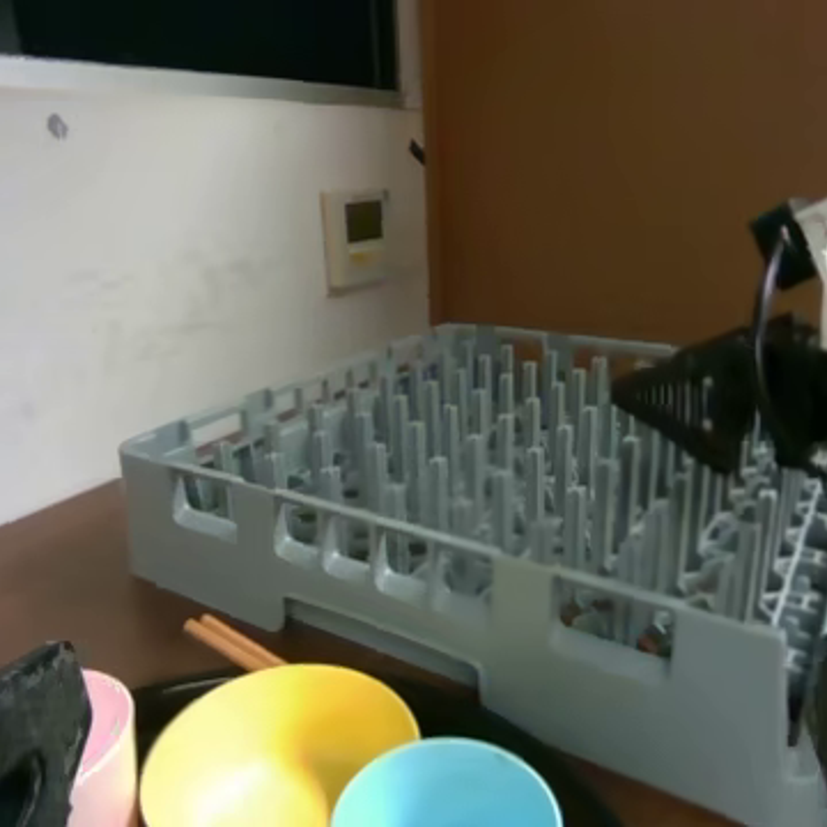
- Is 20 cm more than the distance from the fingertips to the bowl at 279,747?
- No
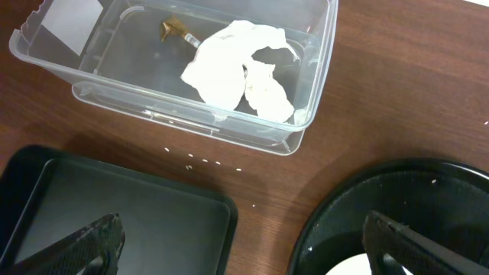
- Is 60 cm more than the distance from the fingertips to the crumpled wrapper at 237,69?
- Yes
